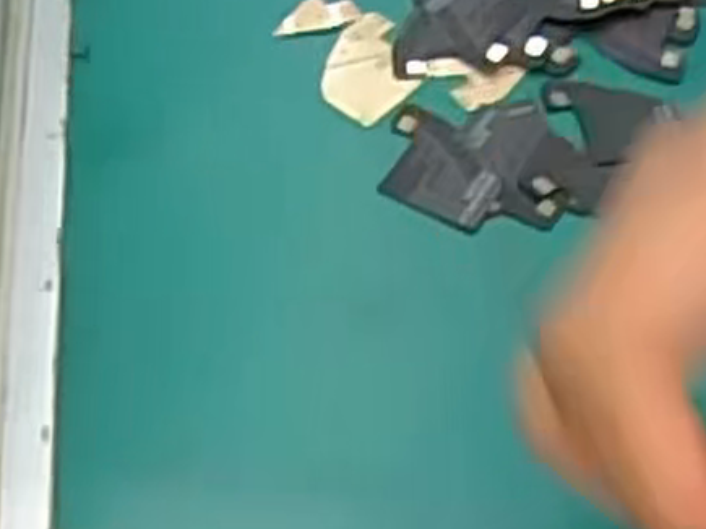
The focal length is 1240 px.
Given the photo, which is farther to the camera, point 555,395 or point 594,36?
point 594,36

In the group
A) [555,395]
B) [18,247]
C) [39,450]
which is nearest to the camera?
[555,395]

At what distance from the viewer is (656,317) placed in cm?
17.8

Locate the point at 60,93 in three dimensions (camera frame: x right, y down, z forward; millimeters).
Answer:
(-87, -51, 363)

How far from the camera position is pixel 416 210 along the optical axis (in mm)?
340

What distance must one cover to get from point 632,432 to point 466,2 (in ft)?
0.75

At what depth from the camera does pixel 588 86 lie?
364 mm

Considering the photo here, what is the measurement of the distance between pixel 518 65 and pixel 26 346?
16.4cm

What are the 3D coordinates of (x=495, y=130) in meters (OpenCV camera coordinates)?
(0.040, -0.038, 0.355)

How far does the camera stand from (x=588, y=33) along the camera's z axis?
14.79 inches

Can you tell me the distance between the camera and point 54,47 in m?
0.37

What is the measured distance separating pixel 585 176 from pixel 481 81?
4.5 cm

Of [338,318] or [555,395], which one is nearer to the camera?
[555,395]

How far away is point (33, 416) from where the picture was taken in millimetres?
301

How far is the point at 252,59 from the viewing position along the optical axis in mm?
377

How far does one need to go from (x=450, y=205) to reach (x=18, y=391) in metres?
0.12

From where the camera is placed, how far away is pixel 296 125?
359 millimetres

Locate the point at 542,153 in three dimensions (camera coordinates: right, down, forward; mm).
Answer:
(52, -31, 351)

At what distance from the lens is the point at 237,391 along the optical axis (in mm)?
313

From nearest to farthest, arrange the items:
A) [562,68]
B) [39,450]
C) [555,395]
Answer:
[555,395], [39,450], [562,68]

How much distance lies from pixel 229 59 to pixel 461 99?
7.2 cm

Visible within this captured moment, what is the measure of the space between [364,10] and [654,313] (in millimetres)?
225

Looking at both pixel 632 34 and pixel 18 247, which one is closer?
pixel 18 247
